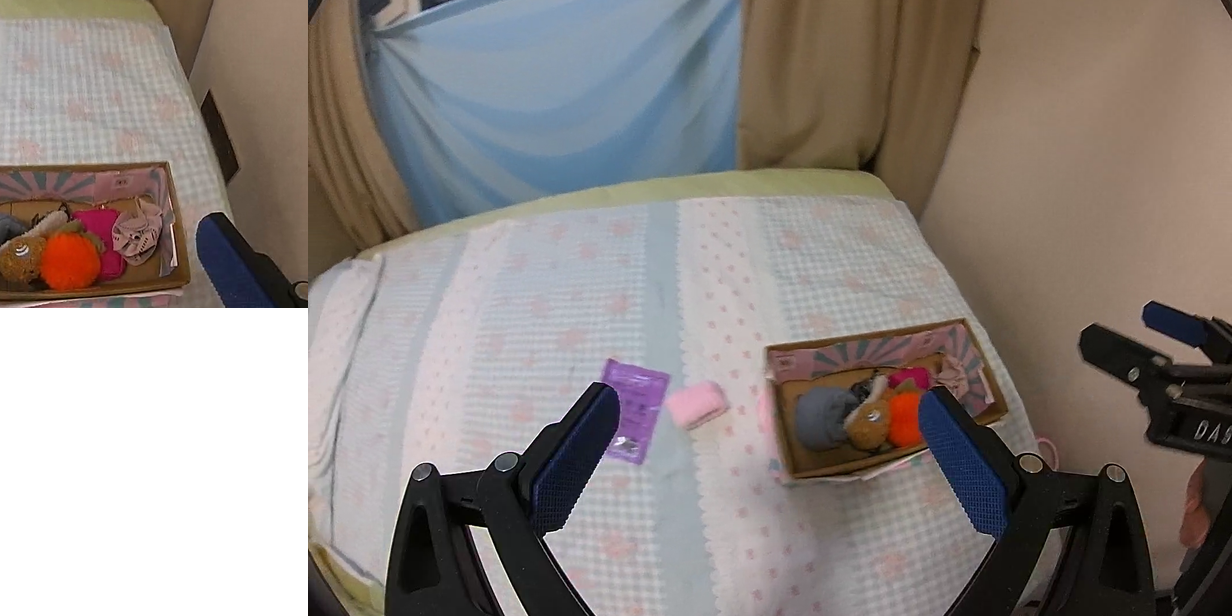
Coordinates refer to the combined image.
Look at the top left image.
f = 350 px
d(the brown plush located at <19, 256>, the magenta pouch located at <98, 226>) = 12 cm
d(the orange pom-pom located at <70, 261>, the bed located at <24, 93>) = 36 cm
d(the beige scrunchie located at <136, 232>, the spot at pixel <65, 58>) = 41 cm
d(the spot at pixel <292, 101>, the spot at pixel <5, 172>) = 53 cm
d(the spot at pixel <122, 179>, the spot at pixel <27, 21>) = 48 cm
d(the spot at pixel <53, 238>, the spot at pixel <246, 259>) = 36 cm
